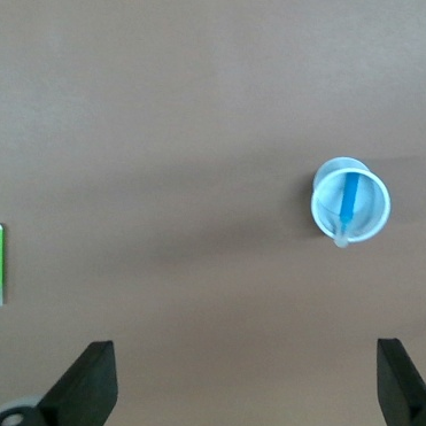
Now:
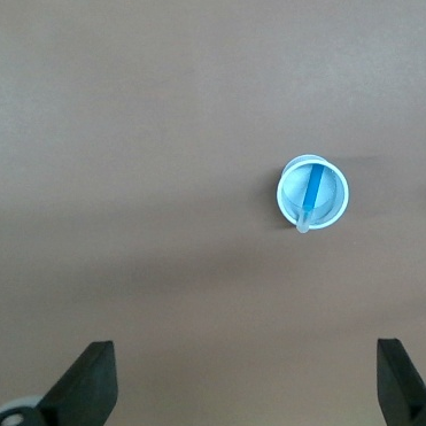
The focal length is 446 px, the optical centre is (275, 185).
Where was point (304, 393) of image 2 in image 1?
[346, 403]
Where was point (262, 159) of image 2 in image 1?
[293, 164]
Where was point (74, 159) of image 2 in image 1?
[96, 171]
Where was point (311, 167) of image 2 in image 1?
[346, 175]
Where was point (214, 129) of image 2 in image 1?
[240, 134]
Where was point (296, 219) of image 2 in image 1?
[334, 232]
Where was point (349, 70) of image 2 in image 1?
[385, 64]
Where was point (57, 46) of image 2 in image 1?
[71, 54]
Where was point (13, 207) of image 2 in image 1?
[38, 223]
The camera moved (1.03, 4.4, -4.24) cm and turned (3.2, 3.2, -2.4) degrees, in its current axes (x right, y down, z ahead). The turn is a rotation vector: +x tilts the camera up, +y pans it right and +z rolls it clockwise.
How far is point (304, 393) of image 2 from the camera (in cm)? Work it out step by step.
Same point in image 1: (346, 403)
Lens distortion: small
Corrected for the turn = (346, 403) rotated by (-3.2, -3.2, 2.4) degrees = (312, 435)
Disparity in y = 435 - 393 = 42 px
Pixels from centre = 435 - 185 = 250 px
Depth = (focal length * move down - pixels from centre * move ahead) / disparity = (446 * 4.4 - 250 * (-4.24)) / 42 = (1962.4 - (-1060)) / 42 = 3022.4 / 42 = 72.0 cm
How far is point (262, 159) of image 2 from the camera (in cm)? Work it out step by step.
Same point in image 1: (293, 164)
Lens distortion: small
Corrected for the turn = (293, 164) rotated by (-3.2, -3.2, 2.4) degrees = (268, 189)
Disparity in y = 189 - 159 = 30 px
Pixels from centre = 189 - 185 = 4 px
Depth = (focal length * move down - pixels from centre * move ahead) / disparity = (446 * 4.4 - 4 * (-4.24)) / 30 = (1962.4 - (-16.96)) / 30 = 1979.36 / 30 = 66.0 cm
